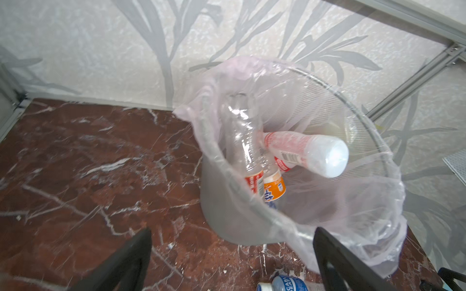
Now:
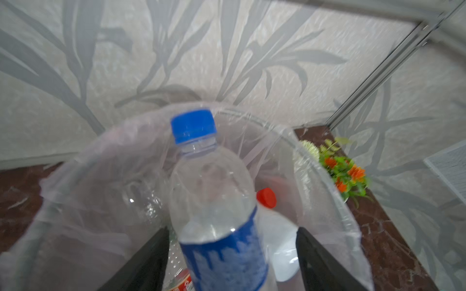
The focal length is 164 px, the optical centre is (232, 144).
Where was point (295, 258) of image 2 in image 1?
[344, 162]
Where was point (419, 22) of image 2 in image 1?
[450, 43]
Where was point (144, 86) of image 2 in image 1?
[216, 57]
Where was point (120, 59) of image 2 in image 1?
[209, 31]
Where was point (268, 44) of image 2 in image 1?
[319, 40]
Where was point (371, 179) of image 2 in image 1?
hidden
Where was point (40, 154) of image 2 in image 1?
[121, 98]
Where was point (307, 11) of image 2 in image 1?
[357, 17]
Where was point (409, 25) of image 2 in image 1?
[442, 45]
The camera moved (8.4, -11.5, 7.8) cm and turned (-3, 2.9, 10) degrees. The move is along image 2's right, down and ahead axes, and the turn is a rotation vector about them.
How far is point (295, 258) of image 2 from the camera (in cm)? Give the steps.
In image 1: (344, 162)
Lens distortion: small, but non-square pixels can throw off triangulation
Depth ≈ 15.4 cm
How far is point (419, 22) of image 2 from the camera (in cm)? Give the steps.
In image 1: (450, 43)
Lens distortion: small, but non-square pixels can throw off triangulation
Depth ≈ 40.9 cm
